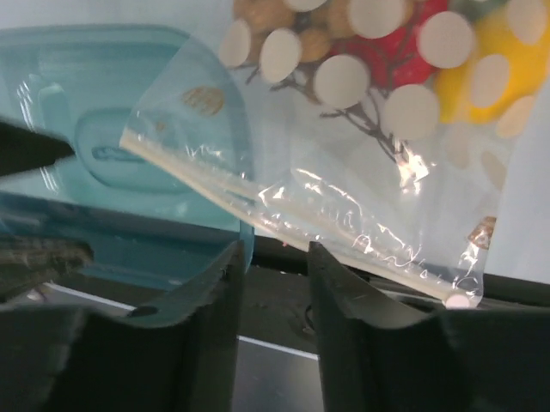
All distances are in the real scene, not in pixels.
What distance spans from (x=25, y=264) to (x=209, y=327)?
8.8 cm

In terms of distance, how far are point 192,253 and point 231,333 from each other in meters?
0.340

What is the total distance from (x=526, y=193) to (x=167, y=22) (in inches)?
14.49

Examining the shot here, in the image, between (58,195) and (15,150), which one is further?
(58,195)

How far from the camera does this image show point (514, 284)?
0.327 metres

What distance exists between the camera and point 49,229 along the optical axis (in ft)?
1.709

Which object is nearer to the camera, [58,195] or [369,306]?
[369,306]

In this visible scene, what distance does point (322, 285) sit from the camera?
0.354 ft

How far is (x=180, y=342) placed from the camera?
0.058 meters

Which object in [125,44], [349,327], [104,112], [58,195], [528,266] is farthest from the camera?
[58,195]

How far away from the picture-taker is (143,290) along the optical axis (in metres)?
0.502

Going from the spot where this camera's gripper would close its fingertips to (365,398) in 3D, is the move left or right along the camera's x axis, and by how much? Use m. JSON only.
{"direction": "right", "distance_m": 0.018}

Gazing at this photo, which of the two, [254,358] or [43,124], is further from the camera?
[254,358]

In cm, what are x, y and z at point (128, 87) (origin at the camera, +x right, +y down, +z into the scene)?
(-16.7, -13.3, 36.9)

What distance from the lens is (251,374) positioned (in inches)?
19.76

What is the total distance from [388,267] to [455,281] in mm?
48

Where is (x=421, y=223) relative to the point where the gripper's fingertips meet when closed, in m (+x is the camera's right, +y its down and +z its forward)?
(0.100, -0.006, 0.083)

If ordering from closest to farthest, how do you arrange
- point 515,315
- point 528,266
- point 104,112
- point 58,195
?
1. point 515,315
2. point 528,266
3. point 104,112
4. point 58,195

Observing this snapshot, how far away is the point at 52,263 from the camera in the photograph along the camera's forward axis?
12.7 centimetres

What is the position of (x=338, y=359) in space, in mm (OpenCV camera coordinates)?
(14, 37, 81)

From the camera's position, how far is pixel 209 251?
430mm

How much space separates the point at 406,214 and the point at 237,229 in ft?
0.722

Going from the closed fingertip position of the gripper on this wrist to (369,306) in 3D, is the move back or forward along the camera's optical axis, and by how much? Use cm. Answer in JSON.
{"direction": "back", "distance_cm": 7.3}

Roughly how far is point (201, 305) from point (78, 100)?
0.416m

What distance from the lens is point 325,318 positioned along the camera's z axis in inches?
4.07

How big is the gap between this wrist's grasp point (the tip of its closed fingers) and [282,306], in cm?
29.6

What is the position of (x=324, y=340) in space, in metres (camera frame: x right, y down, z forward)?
(0.015, 0.042, 0.107)
